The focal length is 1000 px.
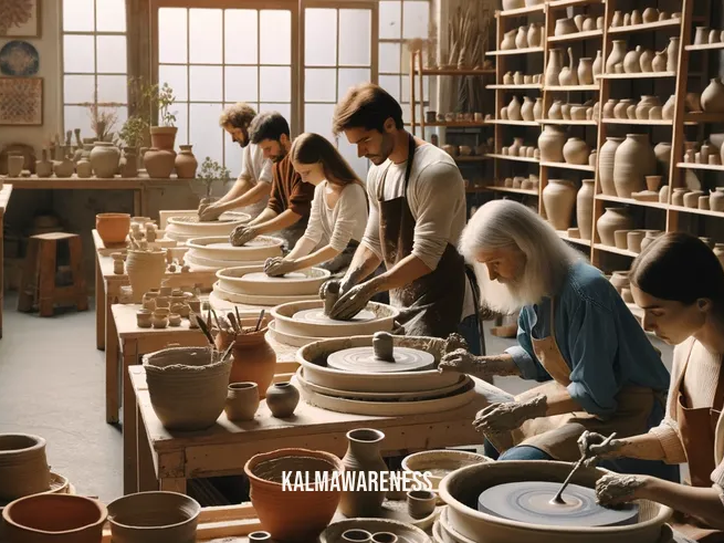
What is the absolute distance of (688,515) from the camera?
2.36m

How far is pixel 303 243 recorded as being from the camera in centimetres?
503

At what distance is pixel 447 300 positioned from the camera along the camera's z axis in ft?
13.3

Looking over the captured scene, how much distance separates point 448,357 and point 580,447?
0.84m

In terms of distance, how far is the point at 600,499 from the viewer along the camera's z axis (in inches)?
76.5

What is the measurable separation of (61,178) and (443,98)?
377 cm

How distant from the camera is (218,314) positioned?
4072mm

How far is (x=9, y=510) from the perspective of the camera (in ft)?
6.25

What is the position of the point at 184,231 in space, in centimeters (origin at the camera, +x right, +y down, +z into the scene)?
(-109, -24, 611)

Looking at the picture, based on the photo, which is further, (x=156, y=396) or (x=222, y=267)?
(x=222, y=267)

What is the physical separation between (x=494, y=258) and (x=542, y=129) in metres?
6.61

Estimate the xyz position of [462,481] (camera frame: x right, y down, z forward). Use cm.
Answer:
(20, 43, 204)

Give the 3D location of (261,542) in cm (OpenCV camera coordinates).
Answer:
(-19, 52, 192)

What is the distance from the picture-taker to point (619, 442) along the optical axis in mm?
2165

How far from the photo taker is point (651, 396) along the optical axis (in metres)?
2.83

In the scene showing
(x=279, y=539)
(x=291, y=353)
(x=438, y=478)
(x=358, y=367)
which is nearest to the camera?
(x=279, y=539)

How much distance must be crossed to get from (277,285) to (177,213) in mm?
3256

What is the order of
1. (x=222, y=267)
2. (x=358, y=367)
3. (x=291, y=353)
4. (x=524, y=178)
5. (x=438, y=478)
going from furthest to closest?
(x=524, y=178) → (x=222, y=267) → (x=291, y=353) → (x=358, y=367) → (x=438, y=478)

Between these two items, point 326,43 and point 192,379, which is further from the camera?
point 326,43

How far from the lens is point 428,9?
1009 cm

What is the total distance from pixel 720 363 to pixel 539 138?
6694mm

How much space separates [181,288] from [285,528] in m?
2.40

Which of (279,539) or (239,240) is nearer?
(279,539)
